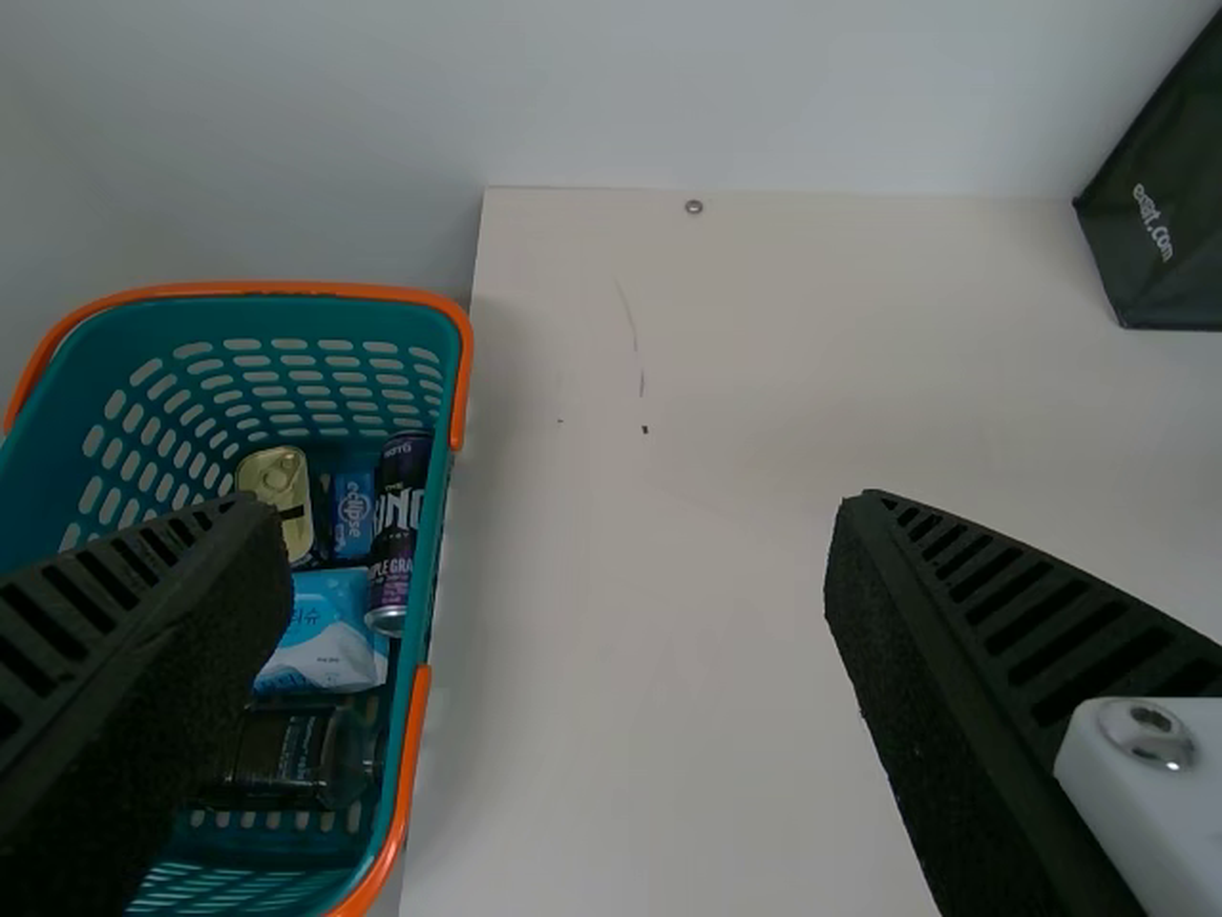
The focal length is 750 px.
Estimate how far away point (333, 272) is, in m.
0.70
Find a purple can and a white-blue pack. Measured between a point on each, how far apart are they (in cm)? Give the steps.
Purple can: pixel (401, 478), depth ≈ 57.5 cm
White-blue pack: pixel (329, 650), depth ≈ 52.8 cm
Difference across the image ≈ 12.7 cm
Depth difference = 57.5 − 52.8 = 4.7 cm
Distance = √(difference across the image² + depth difference²) = √(12.7² + 4.7²) = 13.5 cm
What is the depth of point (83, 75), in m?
0.52
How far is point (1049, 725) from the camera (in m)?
0.07
